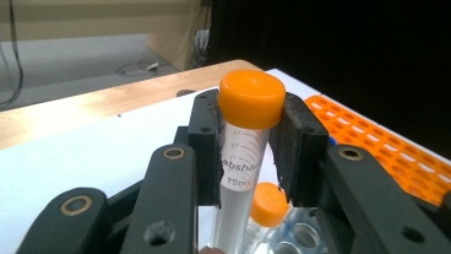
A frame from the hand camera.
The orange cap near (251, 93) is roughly 2.3 cm across.
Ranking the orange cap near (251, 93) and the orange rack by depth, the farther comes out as the orange rack.
